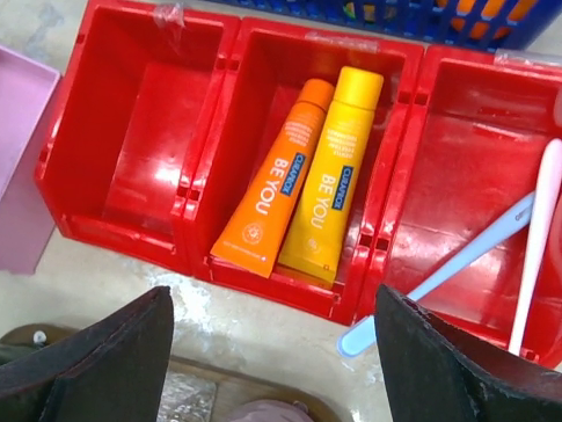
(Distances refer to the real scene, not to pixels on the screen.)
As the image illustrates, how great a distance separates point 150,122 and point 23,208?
123 millimetres

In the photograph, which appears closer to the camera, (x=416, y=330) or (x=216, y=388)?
(x=416, y=330)

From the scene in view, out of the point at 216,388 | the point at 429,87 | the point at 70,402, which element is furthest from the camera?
the point at 216,388

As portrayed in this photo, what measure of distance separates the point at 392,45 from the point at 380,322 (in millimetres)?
201

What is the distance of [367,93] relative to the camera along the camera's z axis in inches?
11.54

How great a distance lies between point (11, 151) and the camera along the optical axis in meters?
0.42

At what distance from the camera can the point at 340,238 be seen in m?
0.33

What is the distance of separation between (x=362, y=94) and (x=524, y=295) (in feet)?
0.53

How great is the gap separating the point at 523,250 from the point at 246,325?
0.21 meters

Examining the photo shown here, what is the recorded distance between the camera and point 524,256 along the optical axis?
12.34 inches

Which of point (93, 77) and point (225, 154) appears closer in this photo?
point (225, 154)

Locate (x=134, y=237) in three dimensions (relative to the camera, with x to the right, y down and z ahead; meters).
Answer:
(-0.109, 0.020, 0.337)

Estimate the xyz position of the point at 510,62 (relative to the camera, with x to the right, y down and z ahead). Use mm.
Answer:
(131, -85, 265)

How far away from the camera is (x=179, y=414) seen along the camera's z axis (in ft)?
1.05

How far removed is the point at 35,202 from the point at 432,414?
0.36 metres

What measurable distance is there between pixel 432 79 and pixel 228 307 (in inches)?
8.60

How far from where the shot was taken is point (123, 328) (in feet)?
0.33

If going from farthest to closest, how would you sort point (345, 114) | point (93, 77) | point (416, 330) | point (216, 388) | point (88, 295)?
point (88, 295)
point (93, 77)
point (216, 388)
point (345, 114)
point (416, 330)

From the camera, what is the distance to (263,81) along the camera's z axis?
1.118 feet

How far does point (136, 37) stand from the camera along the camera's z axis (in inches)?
14.24

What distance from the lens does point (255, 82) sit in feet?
1.07

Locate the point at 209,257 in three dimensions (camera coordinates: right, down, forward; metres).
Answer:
(-0.050, 0.033, 0.318)

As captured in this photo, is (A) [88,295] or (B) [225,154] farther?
(A) [88,295]
